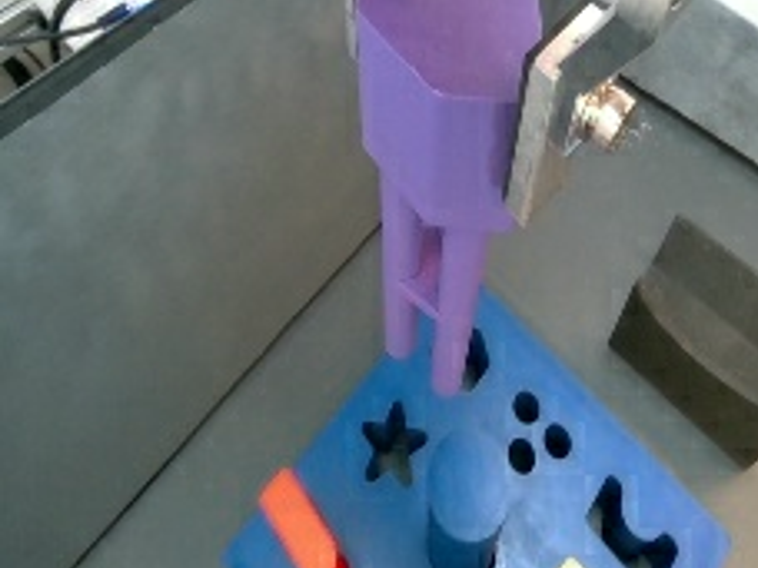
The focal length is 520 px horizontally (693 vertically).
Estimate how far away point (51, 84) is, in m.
0.35
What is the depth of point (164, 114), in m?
0.39
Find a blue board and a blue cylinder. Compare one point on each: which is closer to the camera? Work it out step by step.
Blue board: pixel (380, 523), depth: about 33.3 cm
Blue cylinder: pixel (467, 489), depth: about 24.6 cm
Depths: 24.6 < 33.3
Closer: blue cylinder
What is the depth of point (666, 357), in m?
0.39
